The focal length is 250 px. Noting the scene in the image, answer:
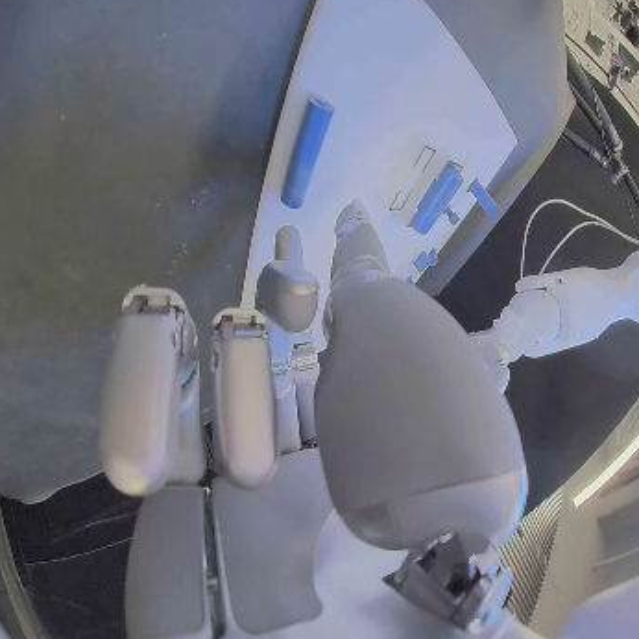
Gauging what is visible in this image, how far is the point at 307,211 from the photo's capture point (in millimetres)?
165

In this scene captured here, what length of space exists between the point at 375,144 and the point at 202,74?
11.5 centimetres

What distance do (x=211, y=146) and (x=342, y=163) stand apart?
0.274 ft

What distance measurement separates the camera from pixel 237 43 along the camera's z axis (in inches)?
2.84

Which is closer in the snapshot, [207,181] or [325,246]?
[207,181]

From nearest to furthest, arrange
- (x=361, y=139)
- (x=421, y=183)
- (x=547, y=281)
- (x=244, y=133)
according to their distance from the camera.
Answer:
(x=244, y=133) → (x=361, y=139) → (x=421, y=183) → (x=547, y=281)

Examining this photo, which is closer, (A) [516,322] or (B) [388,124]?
(B) [388,124]

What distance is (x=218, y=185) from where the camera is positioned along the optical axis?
11.8cm

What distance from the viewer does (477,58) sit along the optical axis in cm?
12.6

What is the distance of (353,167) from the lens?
15.5 cm

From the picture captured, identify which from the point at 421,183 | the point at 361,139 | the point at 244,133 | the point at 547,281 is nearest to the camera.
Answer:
the point at 244,133

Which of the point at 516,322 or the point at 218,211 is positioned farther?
the point at 516,322

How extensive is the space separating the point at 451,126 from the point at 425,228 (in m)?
0.084

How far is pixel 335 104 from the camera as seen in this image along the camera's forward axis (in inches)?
4.43

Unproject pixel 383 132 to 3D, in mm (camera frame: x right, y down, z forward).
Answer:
(41, -100, 143)

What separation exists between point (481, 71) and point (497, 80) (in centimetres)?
4.2

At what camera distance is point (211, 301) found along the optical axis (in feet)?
0.594

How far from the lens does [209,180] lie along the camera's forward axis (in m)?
0.113

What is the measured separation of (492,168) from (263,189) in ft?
1.157

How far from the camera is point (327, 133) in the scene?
125mm

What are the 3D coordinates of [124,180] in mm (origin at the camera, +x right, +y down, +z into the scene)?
(-89, -48, 86)

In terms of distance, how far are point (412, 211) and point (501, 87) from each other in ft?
0.491

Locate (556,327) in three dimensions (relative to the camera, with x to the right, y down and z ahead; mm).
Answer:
(379, 18, 286)
